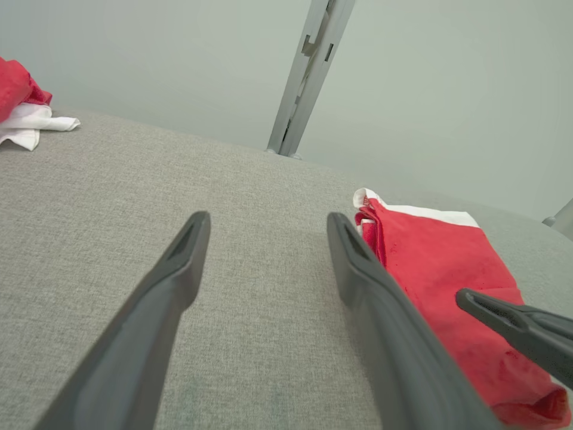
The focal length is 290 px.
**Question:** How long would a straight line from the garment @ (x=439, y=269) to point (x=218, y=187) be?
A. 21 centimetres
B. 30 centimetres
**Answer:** A

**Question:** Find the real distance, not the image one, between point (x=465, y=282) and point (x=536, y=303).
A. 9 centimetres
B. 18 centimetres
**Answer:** B

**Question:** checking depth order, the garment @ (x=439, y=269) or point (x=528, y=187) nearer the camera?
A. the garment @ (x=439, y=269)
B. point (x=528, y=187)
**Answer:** A

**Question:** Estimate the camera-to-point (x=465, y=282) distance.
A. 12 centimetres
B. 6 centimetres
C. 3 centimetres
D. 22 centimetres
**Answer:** D

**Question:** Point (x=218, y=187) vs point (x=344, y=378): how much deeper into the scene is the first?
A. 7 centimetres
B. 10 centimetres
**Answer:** B

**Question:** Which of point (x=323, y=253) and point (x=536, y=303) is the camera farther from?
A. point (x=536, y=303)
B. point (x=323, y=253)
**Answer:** A

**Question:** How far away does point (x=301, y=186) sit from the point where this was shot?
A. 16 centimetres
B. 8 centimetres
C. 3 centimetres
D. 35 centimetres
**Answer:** D

